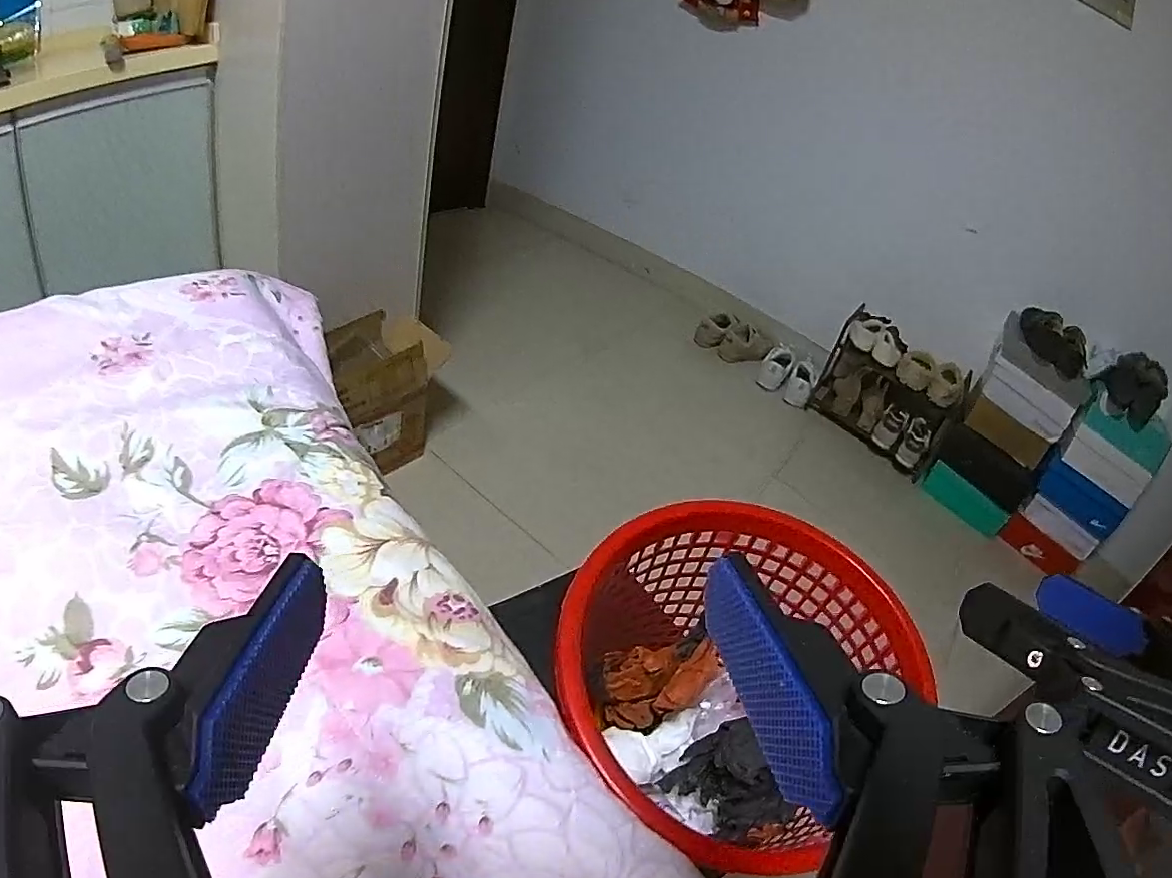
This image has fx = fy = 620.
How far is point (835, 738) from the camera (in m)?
0.064
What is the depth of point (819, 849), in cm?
17.7
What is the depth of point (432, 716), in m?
0.195
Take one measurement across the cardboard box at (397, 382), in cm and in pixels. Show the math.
True span: about 27.1 cm
Endpoints: (366, 316), (425, 438)
Span in pixels = sqrt((425 - 366)^2 + (438 - 316)^2) = 136 px
